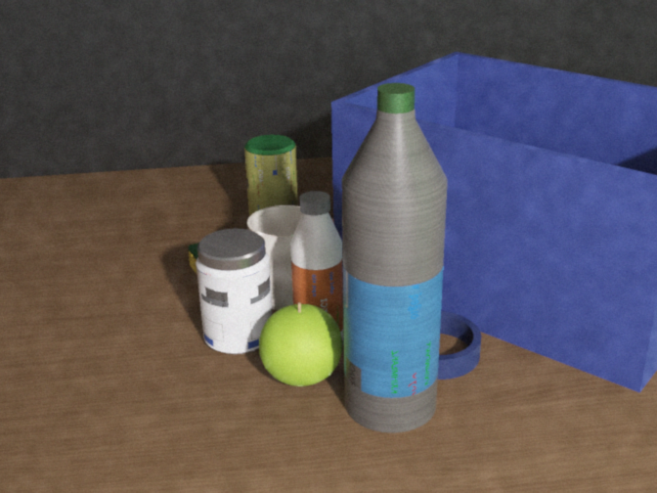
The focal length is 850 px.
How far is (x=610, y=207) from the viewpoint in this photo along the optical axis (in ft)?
2.509

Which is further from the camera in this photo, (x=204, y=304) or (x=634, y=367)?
(x=204, y=304)

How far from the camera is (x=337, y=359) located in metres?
0.822

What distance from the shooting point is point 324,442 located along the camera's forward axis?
2.510ft

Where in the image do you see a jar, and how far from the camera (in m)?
[234,290], 0.847 m

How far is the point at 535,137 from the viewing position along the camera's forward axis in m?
1.071

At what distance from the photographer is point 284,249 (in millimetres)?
929

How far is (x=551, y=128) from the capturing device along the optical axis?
1051 millimetres

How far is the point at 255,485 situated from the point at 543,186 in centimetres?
38.1

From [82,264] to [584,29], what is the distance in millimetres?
912

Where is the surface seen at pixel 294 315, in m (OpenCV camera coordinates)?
(-0.032, 0.066, 0.814)

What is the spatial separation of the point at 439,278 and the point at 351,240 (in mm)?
85

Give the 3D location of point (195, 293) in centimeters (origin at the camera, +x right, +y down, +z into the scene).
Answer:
(-15.8, 5.6, 100.2)

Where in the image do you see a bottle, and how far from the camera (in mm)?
(393,269), 695 mm

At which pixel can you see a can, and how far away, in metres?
(271, 172), 1.083 metres

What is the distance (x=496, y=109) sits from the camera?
109.1 cm

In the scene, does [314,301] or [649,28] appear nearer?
[314,301]

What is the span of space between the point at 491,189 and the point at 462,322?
0.149 metres

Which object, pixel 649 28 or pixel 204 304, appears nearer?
pixel 204 304

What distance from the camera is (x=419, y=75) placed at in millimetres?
1039
